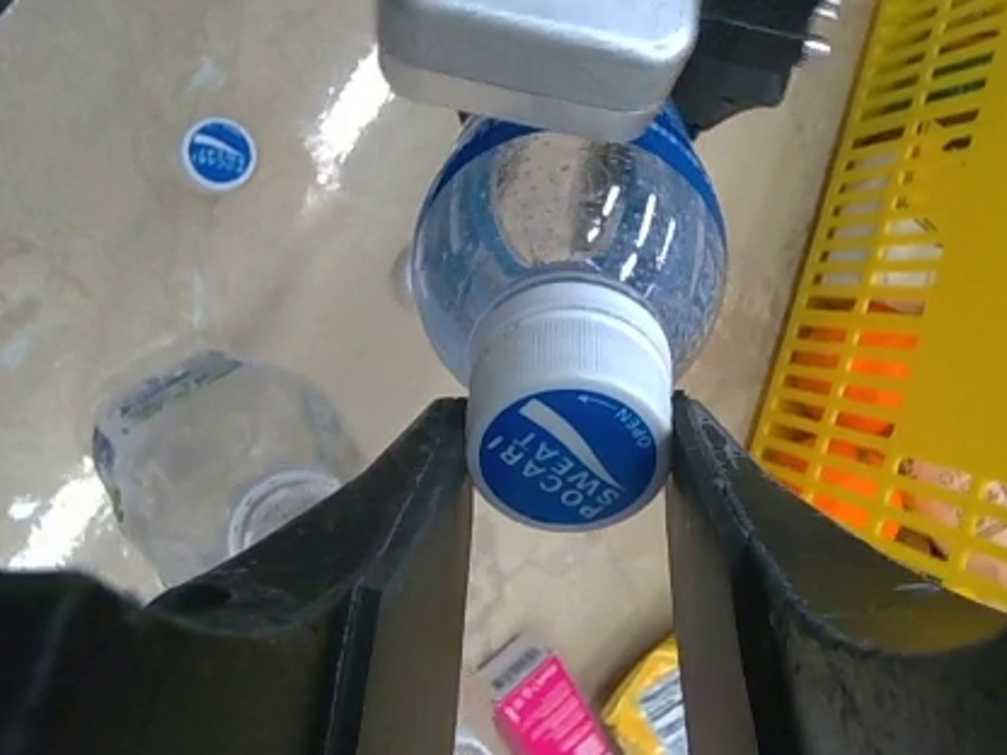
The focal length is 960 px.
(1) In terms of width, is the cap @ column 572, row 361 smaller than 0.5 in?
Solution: No.
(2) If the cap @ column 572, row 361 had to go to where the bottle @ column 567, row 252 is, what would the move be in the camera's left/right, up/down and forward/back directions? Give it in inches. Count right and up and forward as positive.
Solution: [0.0, 0.6, 1.0]
